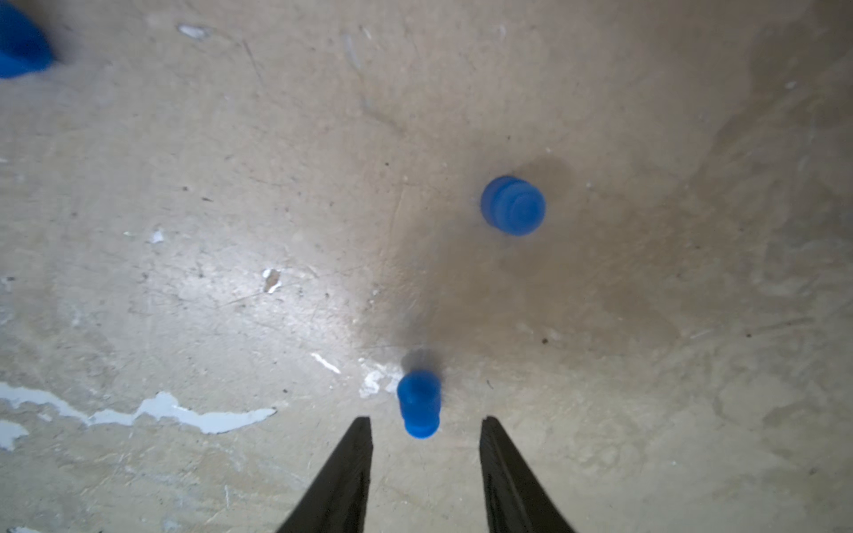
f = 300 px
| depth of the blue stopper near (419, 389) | 11.2 cm |
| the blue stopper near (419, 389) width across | 1.5 cm |
